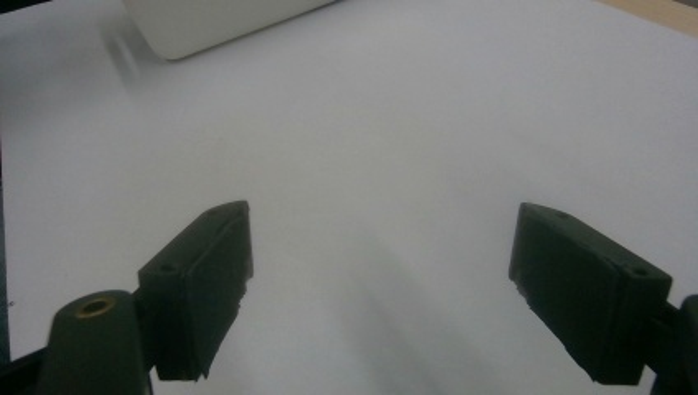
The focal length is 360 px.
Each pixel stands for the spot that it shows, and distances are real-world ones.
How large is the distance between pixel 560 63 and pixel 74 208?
36.5 cm

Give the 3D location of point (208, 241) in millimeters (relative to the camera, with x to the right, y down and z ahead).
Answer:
(-29, 9, 74)

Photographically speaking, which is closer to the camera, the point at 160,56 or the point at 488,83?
the point at 488,83

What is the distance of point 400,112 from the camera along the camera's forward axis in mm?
259

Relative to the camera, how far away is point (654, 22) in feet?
0.985

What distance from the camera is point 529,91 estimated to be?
261 millimetres

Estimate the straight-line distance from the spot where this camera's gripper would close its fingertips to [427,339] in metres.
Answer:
0.084

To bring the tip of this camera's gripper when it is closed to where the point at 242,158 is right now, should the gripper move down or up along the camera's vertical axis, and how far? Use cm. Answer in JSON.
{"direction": "up", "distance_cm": 3.3}

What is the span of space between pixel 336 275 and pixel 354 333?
31 mm

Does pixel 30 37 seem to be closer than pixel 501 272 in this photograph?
No

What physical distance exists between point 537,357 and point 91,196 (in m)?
0.276

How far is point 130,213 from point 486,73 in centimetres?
27.3

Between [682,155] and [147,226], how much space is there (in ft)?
1.072

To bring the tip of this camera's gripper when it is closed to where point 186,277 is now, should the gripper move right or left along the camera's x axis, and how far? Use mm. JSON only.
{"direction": "left", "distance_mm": 38}

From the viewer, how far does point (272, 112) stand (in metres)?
0.271

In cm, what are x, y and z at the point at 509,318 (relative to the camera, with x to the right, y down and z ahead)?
(7.6, 5.7, 16.8)

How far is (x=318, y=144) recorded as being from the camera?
24.8cm

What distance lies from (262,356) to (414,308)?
0.248 feet

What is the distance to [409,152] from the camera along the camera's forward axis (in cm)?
23.6

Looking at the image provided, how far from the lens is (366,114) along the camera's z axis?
26.2 cm

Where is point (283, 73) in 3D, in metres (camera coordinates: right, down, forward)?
(-0.054, -0.104, 0.301)

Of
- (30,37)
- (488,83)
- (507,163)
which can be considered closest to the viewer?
(507,163)

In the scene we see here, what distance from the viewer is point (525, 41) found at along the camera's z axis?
11.74 inches

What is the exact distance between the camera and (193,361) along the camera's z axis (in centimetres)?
6.7

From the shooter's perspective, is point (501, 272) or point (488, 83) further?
point (488, 83)

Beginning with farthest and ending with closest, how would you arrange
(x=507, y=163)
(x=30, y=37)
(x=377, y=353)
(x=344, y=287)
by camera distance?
(x=30, y=37)
(x=507, y=163)
(x=344, y=287)
(x=377, y=353)

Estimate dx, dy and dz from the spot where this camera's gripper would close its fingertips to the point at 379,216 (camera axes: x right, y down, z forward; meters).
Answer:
(0.009, 0.005, 0.096)
